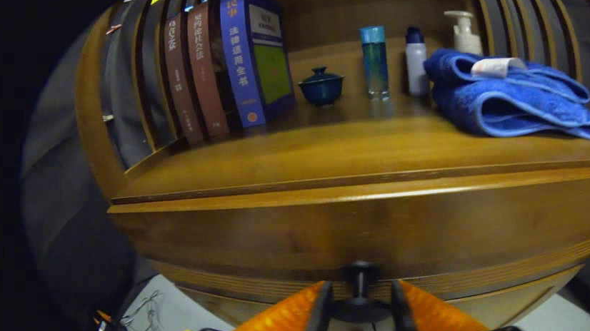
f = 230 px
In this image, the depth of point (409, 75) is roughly 33.7 centimeters.
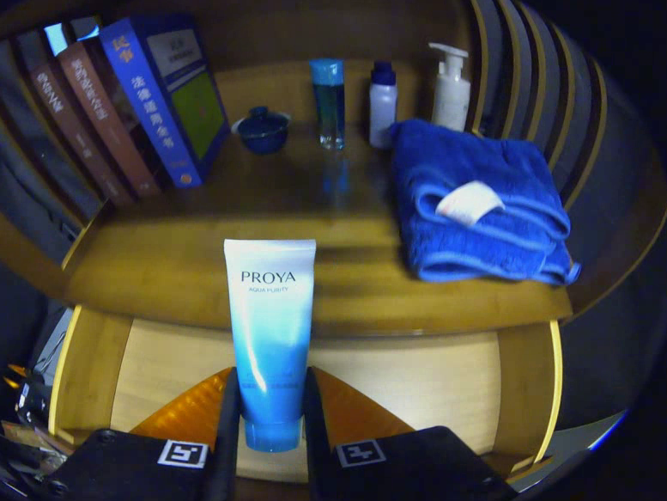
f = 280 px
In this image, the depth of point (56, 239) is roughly 82.6 centimeters.
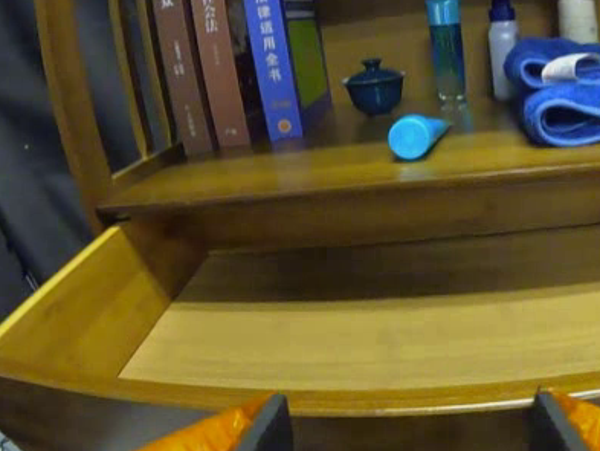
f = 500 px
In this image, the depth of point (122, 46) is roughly 47.7 centimeters.
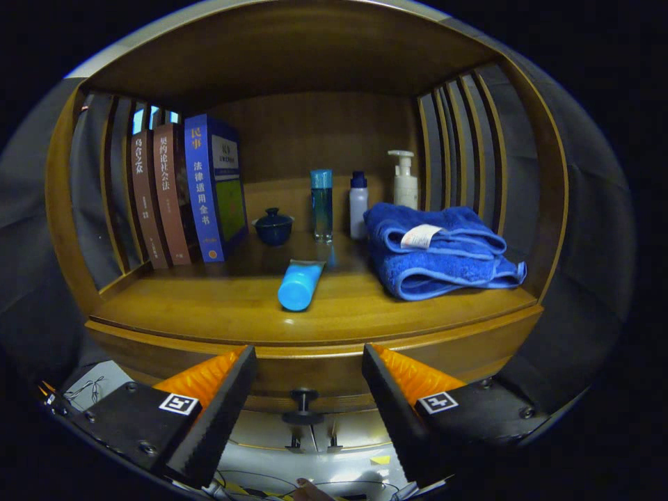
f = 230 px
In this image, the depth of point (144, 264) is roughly 28.4 centimeters.
